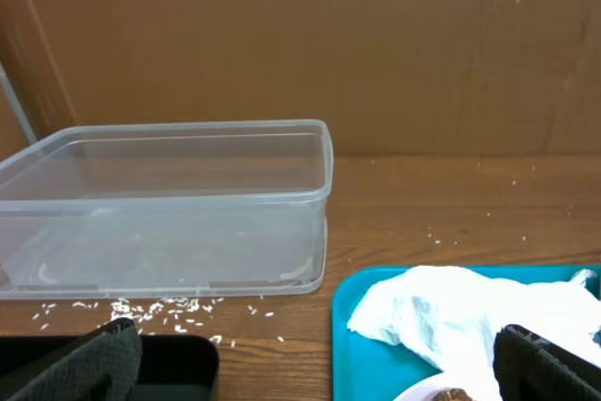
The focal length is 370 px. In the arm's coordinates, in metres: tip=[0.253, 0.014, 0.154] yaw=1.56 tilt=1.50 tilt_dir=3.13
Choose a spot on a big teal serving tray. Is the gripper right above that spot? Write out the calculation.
Big teal serving tray: pixel (378, 368)
Spot straight below the gripper: below the image
Error right in the image ~ 0.041 m
Error up in the image ~ 0.108 m
Image right, in the arm's axes = (cos(yaw), sin(yaw)) = (cos(1.56), sin(1.56)) = (0.011, 1.000)
Image up, in the arm's axes = (-sin(yaw), cos(yaw)) = (-1.000, 0.011)
Move = error right * image right + error up * image up = 0.041 * (0.011, 1.000) + 0.108 * (-1.000, 0.011) = (-0.108, 0.042) m
Goal = tip + move = (0.253, 0.014) + (-0.108, 0.042) = (0.145, 0.056) m
Distance to move = sqrt((-0.108)**2 + 0.042**2) = 0.116 m
Lined up (within 0.02 m)? 0.116 >= 0.02, so no
